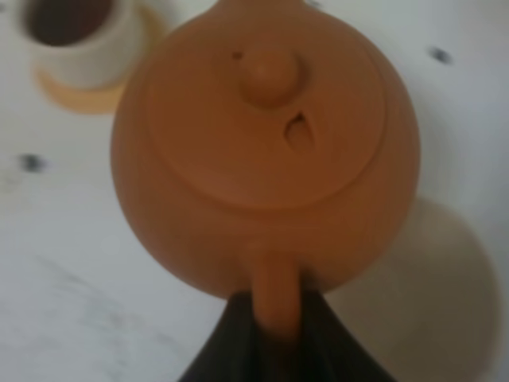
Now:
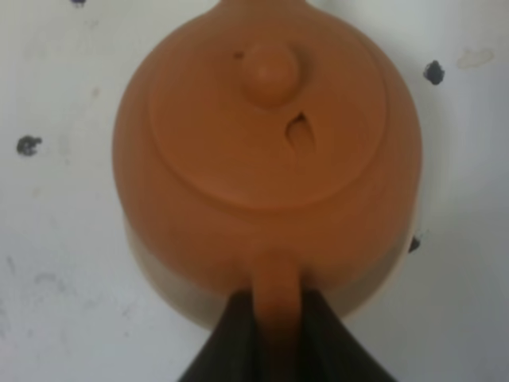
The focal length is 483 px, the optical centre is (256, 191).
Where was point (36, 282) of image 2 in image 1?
[156, 337]
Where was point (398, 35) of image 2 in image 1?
[492, 178]
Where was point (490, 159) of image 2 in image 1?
out of view
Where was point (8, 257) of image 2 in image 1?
[134, 310]
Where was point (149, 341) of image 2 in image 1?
out of view
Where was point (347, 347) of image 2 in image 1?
on the gripper
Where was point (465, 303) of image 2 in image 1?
out of view
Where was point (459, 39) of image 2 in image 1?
out of view
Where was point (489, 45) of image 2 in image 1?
out of view
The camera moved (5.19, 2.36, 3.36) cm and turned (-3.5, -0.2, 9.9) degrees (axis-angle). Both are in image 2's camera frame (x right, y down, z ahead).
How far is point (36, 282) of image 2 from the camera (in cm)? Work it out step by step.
In image 1: (156, 337)
Lens distortion: small
Without the rotation = (156, 337) rotated by (3.5, 0.2, -9.9) degrees = (183, 320)
Disparity in x = 183 − 36 = 147 px
Pixels from centre = 183 − 256 = -73 px
Depth = (focal length × move right − pixels from centre × move ahead) / disparity = (483 × 5.19 − (-73) × 3.36) / 147 = (2506.77 − (-245.28)) / 147 = 2752.05 / 147 = 18.7 cm
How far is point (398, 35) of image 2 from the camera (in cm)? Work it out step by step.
In image 1: (492, 178)
Lens distortion: small
Without the rotation = (492, 178) rotated by (3.5, 0.2, -9.9) degrees = (487, 108)
Disparity in x = 487 − 398 = 89 px
Pixels from centre = 487 − 256 = 231 px
Depth = (focal length × move right − pixels from centre × move ahead) / disparity = (483 × 5.19 − 231 × 3.36) / 89 = (2506.77 − 776.16) / 89 = 1730.61 / 89 = 19.4 cm
